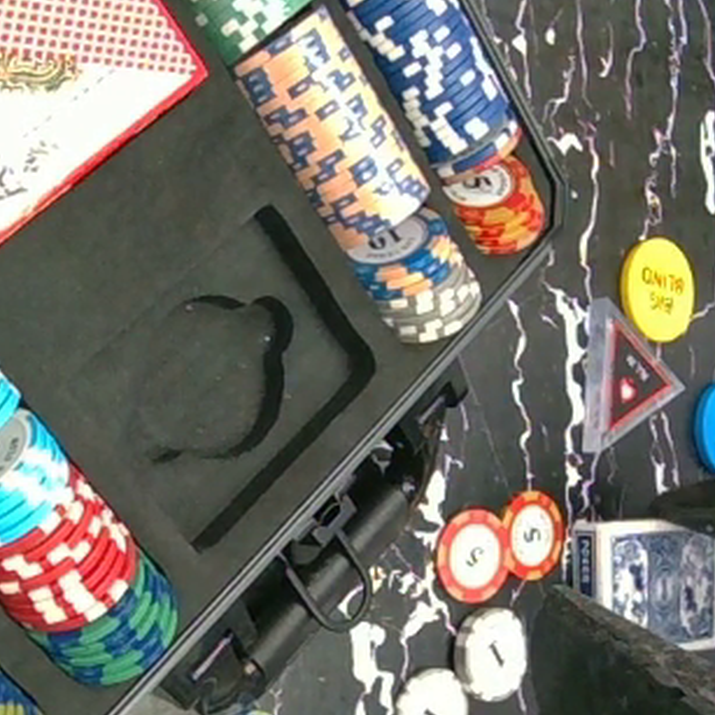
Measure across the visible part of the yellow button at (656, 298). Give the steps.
Physical size ≈ 5.0 cm
Edges: (656, 238), (656, 341)
Size in pixels = 341 − 238 = 103 px
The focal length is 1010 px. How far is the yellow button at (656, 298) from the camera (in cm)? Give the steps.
Depth = focal length × physical size ÷ size in pixels = 1010 × 5.0 ÷ 103 = 49.0 cm
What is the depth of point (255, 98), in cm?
30.5
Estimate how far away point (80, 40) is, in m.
0.270
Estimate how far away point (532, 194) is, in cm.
36.5
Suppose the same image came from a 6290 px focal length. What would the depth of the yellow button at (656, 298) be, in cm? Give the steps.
Depth = focal length × physical size ÷ size in pixels = 6290 × 5.0 ÷ 103 = 305.3 cm
